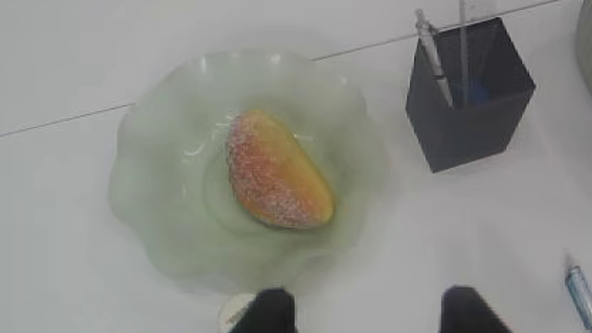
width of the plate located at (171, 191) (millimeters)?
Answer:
217 mm.
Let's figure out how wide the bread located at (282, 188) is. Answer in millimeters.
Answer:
67 mm.
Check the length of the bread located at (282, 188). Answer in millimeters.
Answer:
112 mm.
